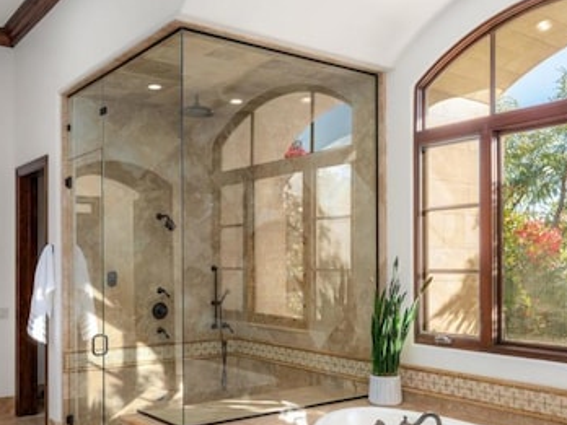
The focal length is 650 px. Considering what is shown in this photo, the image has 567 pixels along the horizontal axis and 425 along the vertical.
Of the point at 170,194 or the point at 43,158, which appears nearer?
the point at 170,194

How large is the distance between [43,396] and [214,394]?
2744 millimetres

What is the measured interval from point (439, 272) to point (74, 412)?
2.78m

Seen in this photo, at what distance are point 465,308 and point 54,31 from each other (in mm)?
3541

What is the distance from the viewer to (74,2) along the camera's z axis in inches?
181

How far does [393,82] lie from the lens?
426 cm

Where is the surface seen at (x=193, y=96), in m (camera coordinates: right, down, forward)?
(-0.51, -0.64, 3.68)

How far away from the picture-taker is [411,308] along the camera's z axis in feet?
12.9

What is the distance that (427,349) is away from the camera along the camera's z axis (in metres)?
3.90

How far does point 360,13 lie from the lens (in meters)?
3.88

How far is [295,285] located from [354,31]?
1553 millimetres

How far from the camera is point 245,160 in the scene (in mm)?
3902

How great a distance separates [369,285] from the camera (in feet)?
13.8

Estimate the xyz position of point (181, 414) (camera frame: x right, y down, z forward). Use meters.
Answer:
(-0.55, 1.10, 3.43)

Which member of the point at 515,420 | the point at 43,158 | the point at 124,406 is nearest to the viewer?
the point at 515,420

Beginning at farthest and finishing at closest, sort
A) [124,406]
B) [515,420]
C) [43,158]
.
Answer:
[43,158], [124,406], [515,420]

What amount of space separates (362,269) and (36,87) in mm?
3025

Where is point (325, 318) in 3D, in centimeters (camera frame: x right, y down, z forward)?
(26, 67, 409)

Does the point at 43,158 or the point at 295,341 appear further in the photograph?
the point at 43,158

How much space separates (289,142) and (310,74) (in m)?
0.45

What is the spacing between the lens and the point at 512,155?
12.0 feet

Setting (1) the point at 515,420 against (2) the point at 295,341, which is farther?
(2) the point at 295,341

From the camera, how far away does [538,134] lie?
3.54 m
